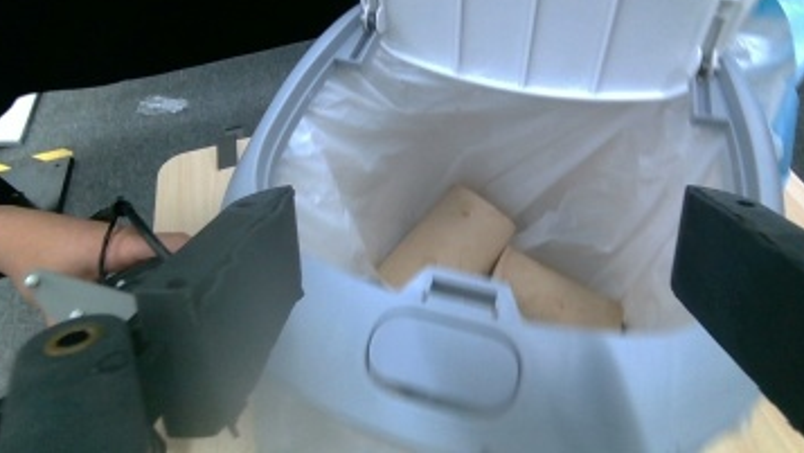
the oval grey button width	2 centimeters
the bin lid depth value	21 centimeters
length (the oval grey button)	4 centimeters
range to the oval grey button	13 centimeters
